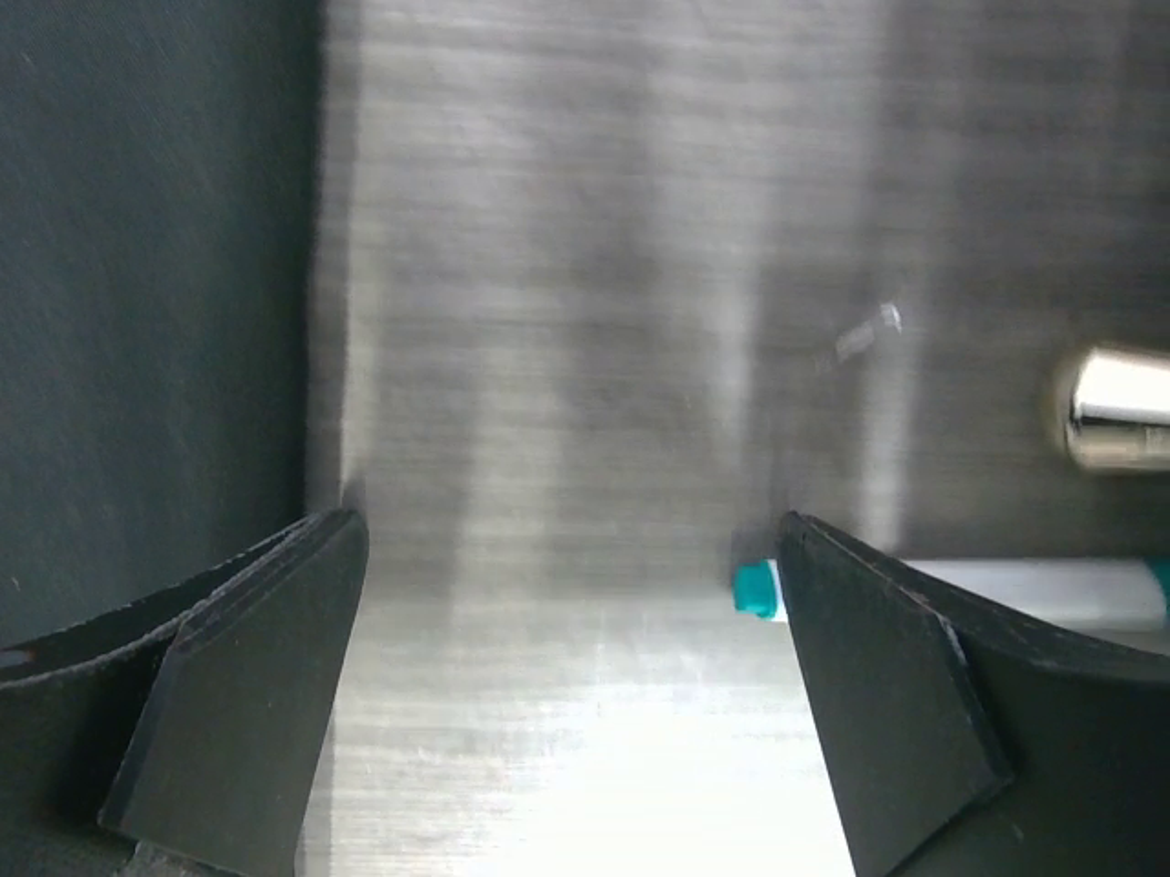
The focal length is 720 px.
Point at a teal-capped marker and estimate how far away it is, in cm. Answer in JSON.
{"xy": [757, 580], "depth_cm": 15.4}
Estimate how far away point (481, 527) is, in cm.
15.4
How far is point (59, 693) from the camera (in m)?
0.063
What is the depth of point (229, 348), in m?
0.131
